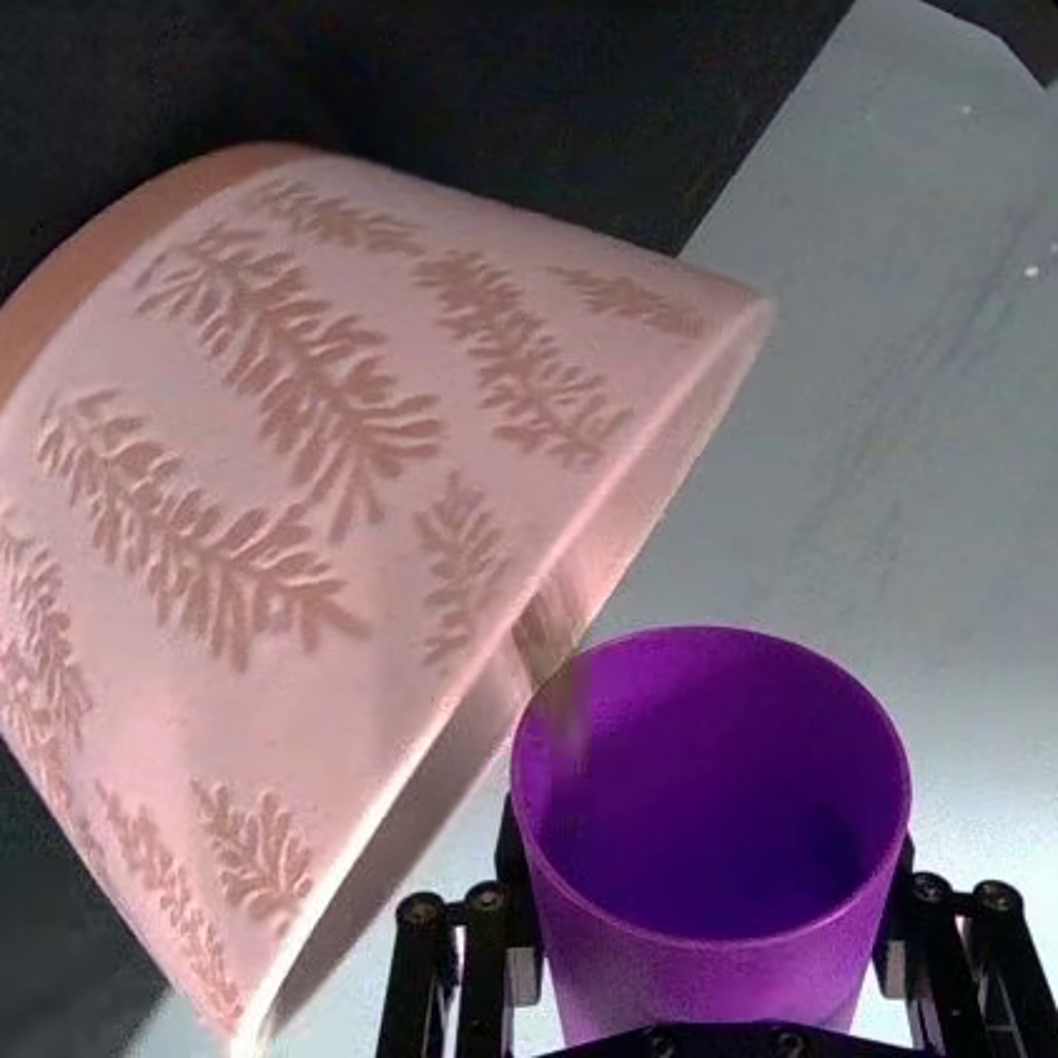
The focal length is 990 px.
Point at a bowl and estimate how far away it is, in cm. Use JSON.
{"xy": [307, 535], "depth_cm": 10.2}
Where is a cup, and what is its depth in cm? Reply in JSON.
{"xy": [708, 818], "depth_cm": 16.3}
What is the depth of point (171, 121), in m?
0.128
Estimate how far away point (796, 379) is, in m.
0.757
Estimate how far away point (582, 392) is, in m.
0.108
